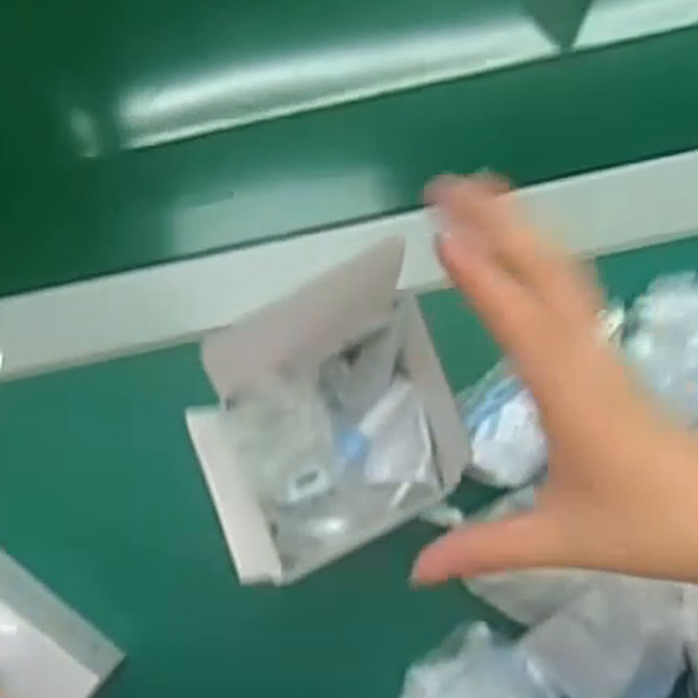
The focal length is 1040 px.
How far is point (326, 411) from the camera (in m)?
0.349
